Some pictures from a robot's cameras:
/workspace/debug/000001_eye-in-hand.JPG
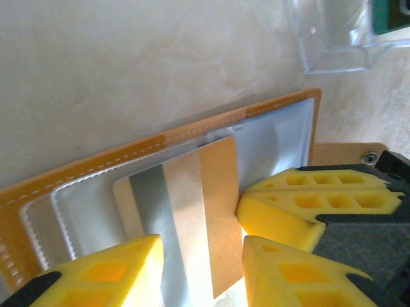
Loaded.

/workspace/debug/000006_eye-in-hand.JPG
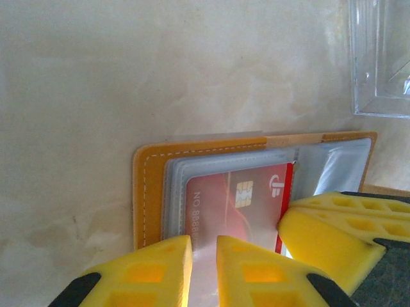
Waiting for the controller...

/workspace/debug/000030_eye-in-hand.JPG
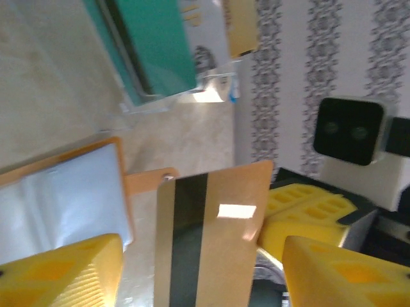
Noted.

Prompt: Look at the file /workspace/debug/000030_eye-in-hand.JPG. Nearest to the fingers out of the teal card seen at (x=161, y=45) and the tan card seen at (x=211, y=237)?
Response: the tan card

